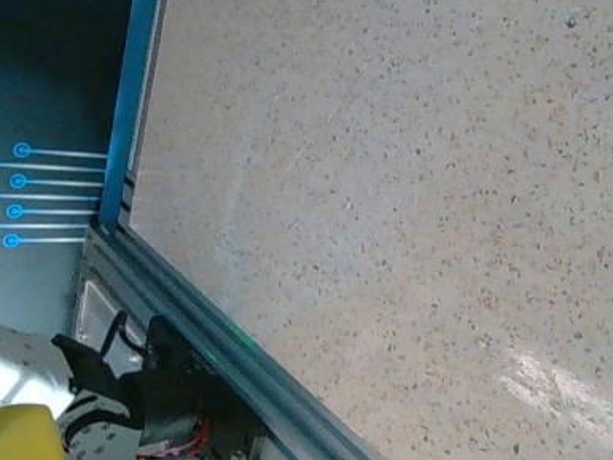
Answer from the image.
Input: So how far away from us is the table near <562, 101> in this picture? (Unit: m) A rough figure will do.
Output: Somewhere near 0.30 meters.
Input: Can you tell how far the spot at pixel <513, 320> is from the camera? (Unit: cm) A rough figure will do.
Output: The camera is 32 centimeters from the spot at pixel <513, 320>.
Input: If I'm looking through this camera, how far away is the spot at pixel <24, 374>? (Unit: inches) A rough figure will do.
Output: That's 17 inches.
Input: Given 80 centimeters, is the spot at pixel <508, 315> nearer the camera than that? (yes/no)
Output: yes
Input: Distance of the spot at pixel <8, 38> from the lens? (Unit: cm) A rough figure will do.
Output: About 67 centimeters from the camera.
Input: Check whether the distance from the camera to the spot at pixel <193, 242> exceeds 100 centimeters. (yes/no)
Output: no
